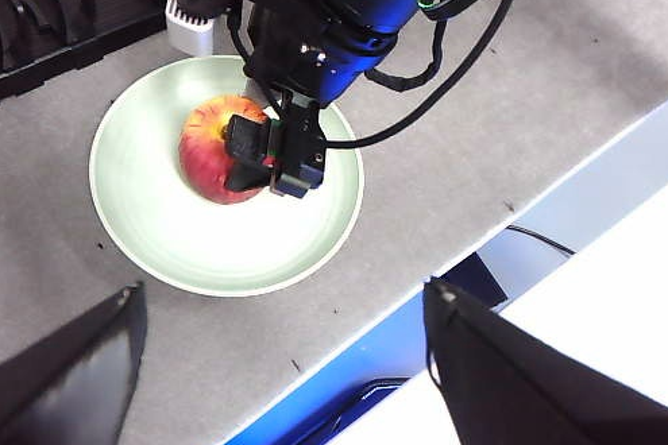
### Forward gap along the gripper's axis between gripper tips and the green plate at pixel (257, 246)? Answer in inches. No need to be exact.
Still 11 in.

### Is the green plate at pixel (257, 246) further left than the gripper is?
Yes.

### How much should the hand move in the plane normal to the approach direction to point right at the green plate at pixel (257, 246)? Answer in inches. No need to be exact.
Go 1 in to the left and 5 in down.

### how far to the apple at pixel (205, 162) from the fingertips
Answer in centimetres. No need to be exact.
It measures 28 cm.

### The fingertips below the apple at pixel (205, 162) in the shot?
Yes.

